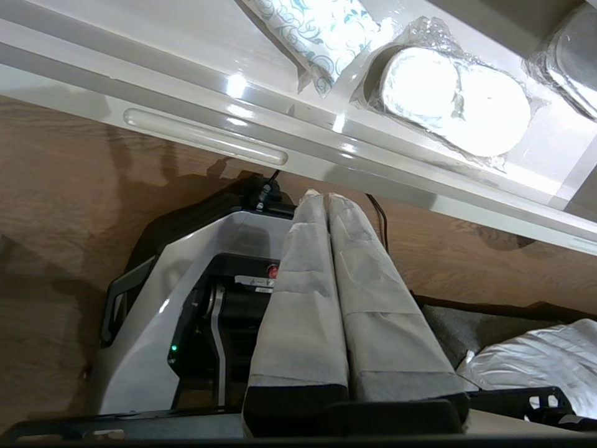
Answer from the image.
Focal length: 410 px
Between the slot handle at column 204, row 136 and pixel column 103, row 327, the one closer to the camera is the slot handle at column 204, row 136.
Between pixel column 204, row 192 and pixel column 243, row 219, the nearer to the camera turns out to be pixel column 243, row 219.
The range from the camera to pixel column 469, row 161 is 68 cm.
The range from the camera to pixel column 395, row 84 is 53 cm.
